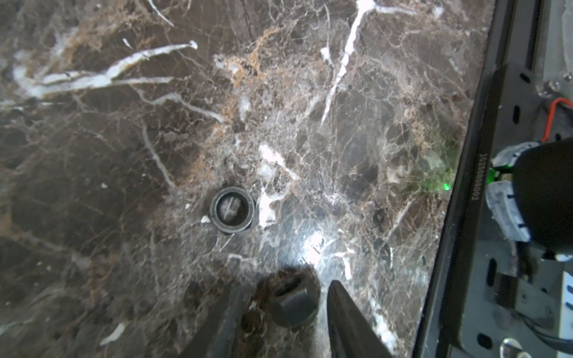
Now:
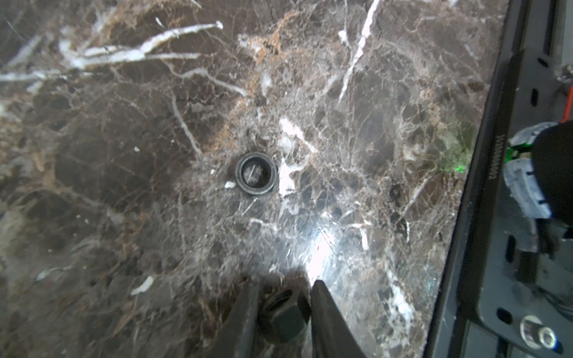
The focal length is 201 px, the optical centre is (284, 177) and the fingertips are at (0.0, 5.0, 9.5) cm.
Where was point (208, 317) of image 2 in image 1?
out of view
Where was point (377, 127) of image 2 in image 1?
[361, 149]
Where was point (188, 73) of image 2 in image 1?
[160, 99]
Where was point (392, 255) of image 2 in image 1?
[375, 283]
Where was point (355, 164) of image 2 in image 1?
[338, 190]
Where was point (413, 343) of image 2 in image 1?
out of view
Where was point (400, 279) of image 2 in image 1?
[383, 307]
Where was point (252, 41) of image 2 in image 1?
[229, 62]
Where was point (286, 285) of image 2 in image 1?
[267, 322]
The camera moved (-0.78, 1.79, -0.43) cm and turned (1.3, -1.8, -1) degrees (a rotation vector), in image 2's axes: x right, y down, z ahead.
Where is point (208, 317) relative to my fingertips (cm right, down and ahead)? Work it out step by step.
Match in image 1: out of view, so can't triangulate
Estimated depth: about 9.4 cm
Right of the camera: about -3.5 cm
Down from the camera: about 6.1 cm
From the fingertips = (right, down, depth) - fingertips = (-3.5, 6.1, 9.4) - (0.0, 5.0, 9.5) = (-3.5, 1.1, -0.1) cm
Would closing now pinch that exact spot? maybe
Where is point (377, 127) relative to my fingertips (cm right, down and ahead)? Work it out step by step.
Match in image 1: (361, 149)
Lens distortion: small
Without the rotation = (361, 149) rotated by (-1.3, 1.8, 1) degrees = (369, 155)
Shift in y = 155 - 127 = 28 px
Pixels from centre = 155 - 177 = -22 px
Depth = (focal length * move down - pixels from centre * move ahead) / shift = (201 * 1.79 - (-22) * (-0.43)) / 28 = (359.79 - 9.46) / 28 = 350.33 / 28 = 12.5 cm
Right of the camera: about 5.9 cm
Down from the camera: about -3.0 cm
From the fingertips = (right, down, depth) - fingertips = (5.9, -3.0, 12.5) - (0.0, 5.0, 9.5) = (5.9, -8.0, 3.0) cm
Would closing now pinch that exact spot? no
